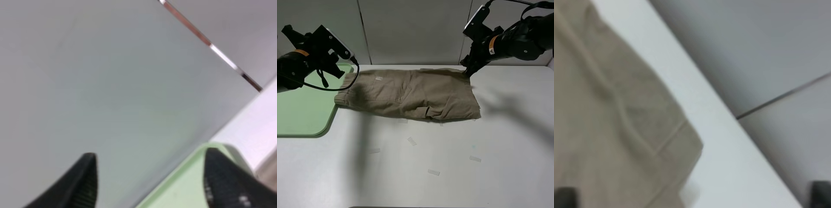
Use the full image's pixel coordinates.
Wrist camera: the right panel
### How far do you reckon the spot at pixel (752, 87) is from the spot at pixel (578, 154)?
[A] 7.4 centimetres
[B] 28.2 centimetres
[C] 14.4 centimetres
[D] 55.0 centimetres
C

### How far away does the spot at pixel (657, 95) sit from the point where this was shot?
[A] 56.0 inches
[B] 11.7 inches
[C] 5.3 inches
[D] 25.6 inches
B

